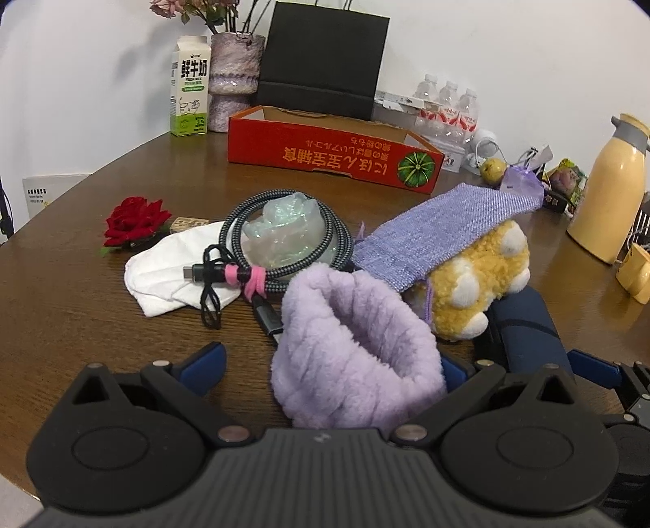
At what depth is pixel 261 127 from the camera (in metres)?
0.397

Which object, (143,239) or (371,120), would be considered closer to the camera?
(143,239)

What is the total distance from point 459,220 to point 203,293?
17.5 centimetres

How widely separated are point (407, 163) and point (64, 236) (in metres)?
0.454

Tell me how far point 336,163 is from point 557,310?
35.6 cm

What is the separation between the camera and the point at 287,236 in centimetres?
19.3

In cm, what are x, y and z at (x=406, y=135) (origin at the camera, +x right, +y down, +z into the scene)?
(18.2, -29.7, 60.1)

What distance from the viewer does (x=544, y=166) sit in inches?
30.02

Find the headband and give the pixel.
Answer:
(358, 349)

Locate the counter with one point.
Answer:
[61, 293]

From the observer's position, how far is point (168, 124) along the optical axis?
69.3cm

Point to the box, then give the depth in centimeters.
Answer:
(333, 154), 42.2 centimeters

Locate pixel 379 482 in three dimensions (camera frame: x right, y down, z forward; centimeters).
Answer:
(1.0, 3.8, 4.5)

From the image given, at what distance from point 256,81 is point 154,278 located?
58.0cm

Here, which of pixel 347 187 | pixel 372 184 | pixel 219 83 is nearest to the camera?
pixel 347 187

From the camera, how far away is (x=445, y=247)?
18.1 cm

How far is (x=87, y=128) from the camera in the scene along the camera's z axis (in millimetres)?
653

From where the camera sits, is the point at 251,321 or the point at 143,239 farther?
the point at 143,239

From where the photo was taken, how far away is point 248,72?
21.43 inches

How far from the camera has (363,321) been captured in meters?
0.141
